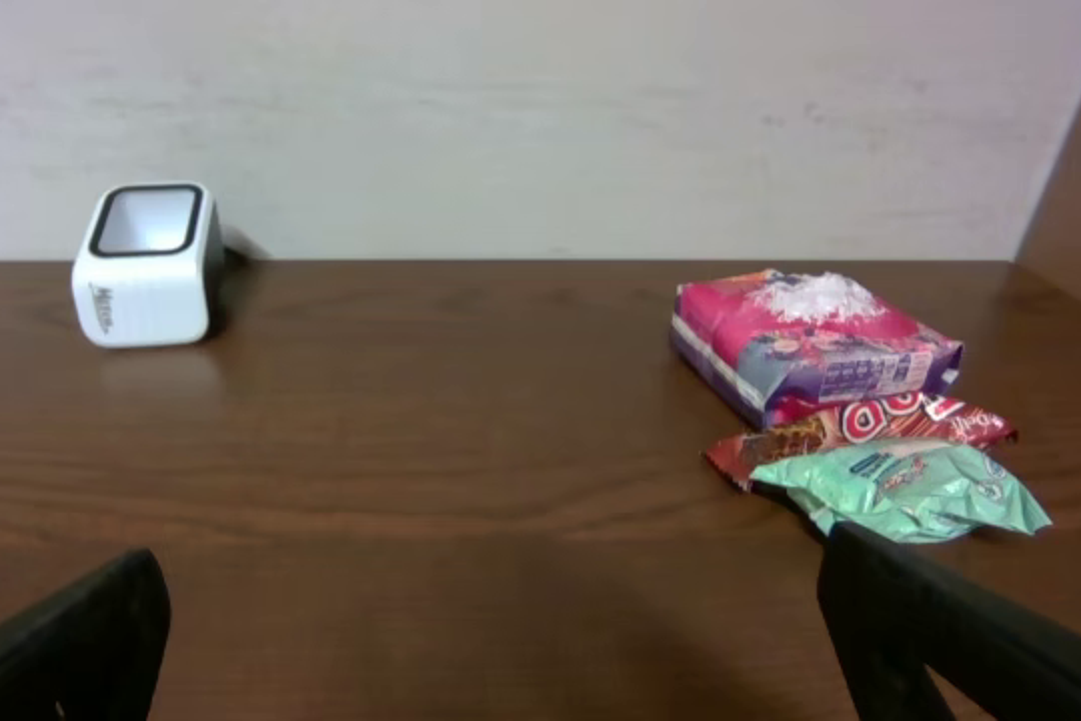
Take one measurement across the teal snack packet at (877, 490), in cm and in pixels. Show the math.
True size ≈ 10.9 cm
Edge pixels: (787, 490), (1025, 490)
Size in the image = 1025 - 787 = 238 px
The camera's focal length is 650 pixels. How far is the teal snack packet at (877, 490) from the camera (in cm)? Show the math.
Distance = focal length * true size / size in the image = 650 * 10.9 / 238 = 29.8 cm
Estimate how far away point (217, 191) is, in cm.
57.3
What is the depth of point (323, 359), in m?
0.47
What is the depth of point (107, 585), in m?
0.08
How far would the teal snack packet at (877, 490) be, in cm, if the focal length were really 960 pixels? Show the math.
Distance = focal length * true size / size in the image = 960 * 10.9 / 238 = 44.0 cm
